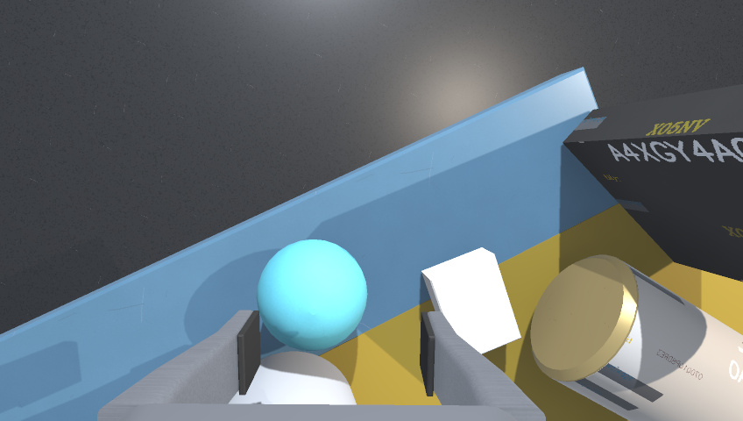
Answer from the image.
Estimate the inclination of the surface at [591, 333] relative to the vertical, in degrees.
0°.
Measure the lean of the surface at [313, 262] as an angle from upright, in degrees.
41°.
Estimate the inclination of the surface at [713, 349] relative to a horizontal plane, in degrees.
31°.
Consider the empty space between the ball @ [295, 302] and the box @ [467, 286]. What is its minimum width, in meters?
0.037 metres.
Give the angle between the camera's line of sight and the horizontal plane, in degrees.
80°.
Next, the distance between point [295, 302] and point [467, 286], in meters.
0.100 metres.
